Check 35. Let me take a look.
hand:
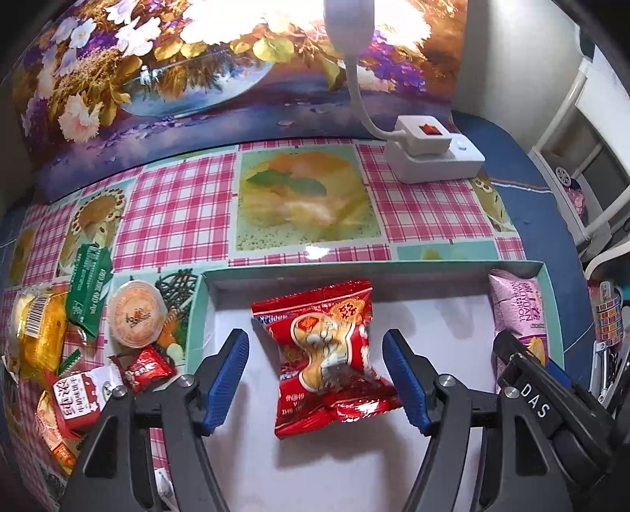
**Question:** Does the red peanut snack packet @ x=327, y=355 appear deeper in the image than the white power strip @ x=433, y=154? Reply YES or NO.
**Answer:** NO

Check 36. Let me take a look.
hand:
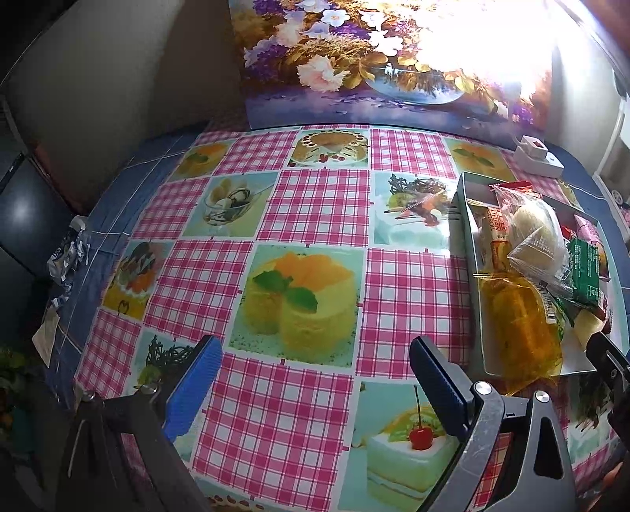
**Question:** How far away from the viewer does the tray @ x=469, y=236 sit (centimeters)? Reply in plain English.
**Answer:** The estimated depth of the tray @ x=469, y=236 from the camera is 20.1 cm.

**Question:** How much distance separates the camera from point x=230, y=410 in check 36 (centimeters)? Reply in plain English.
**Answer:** Point x=230, y=410 in check 36 sits 17.8 cm from the camera.

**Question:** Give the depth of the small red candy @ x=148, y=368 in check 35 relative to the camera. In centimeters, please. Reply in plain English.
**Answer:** The estimated depth of the small red candy @ x=148, y=368 in check 35 from the camera is 13.0 cm.

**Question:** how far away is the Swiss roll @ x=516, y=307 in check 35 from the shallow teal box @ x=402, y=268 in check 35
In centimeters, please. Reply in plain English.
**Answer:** The shallow teal box @ x=402, y=268 in check 35 and the Swiss roll @ x=516, y=307 in check 35 are 10.1 cm apart.

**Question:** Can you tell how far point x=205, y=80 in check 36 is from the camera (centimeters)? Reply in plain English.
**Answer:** From the lens, point x=205, y=80 in check 36 is about 41.1 cm away.

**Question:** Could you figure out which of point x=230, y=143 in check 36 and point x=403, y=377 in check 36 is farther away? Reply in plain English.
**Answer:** Measured from the camera, the farther of point x=230, y=143 in check 36 and point x=403, y=377 in check 36 is point x=230, y=143 in check 36.

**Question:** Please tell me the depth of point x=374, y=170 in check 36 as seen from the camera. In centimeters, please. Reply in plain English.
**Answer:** Seen from the camera, point x=374, y=170 in check 36 lies at a depth of 29.5 cm.

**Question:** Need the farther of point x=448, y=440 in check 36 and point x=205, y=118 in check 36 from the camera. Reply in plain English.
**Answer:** Comparing point x=205, y=118 in check 36 and point x=448, y=440 in check 36, the more distant object is point x=205, y=118 in check 36.

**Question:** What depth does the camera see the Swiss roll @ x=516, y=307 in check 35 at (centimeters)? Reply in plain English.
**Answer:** The Swiss roll @ x=516, y=307 in check 35 sits 13.4 cm from the camera.

